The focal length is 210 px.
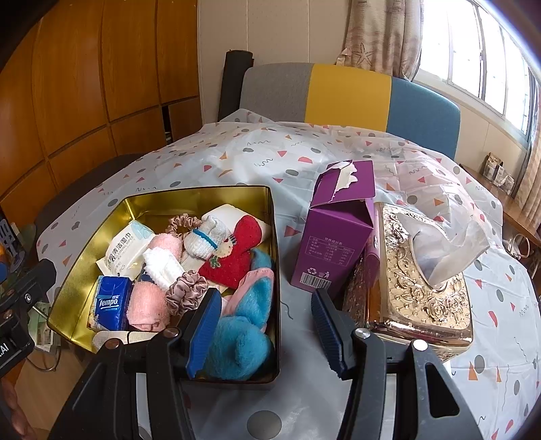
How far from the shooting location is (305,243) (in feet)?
0.646

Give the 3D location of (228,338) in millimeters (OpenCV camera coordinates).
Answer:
(-27, 72, 132)

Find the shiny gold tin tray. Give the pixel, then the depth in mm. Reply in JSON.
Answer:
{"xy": [162, 199], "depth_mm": 335}

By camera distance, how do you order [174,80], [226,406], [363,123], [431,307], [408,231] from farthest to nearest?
[174,80]
[363,123]
[408,231]
[226,406]
[431,307]

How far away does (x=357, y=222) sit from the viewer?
16.2cm

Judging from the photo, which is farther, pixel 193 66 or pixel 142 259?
pixel 193 66

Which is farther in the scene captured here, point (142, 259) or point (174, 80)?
point (174, 80)

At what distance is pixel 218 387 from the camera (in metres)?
0.155

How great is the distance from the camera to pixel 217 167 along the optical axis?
0.487m

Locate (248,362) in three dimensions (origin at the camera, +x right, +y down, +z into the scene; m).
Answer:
(-0.012, 0.085, 0.122)

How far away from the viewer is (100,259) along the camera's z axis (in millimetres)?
248

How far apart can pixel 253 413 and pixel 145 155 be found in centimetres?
83.7

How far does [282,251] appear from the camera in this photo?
28.9 cm

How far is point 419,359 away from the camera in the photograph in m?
0.051

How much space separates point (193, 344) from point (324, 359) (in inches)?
6.30

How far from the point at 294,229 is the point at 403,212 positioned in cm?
16.8

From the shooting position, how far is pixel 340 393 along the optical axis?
0.484ft

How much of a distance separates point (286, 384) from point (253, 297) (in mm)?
93
